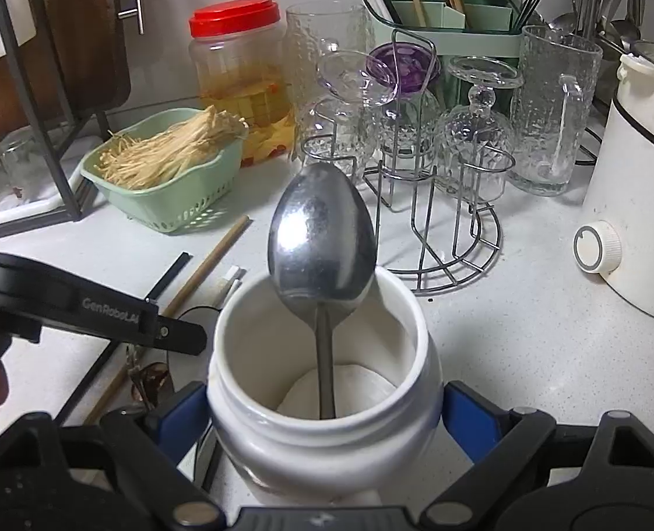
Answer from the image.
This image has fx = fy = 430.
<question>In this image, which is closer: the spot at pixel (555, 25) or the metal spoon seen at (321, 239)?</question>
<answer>Going with the metal spoon seen at (321, 239).</answer>
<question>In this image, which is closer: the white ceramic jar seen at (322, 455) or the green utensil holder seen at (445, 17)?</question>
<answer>Going with the white ceramic jar.</answer>
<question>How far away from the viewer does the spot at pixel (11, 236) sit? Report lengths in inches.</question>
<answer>Depth: 14.8 inches.</answer>
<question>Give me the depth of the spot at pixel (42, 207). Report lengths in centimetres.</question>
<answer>Roughly 37.1 centimetres.</answer>
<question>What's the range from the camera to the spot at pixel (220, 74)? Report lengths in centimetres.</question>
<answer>I'd say 38.4 centimetres.</answer>
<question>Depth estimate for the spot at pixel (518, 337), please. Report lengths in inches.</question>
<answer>Maybe 10.6 inches.</answer>
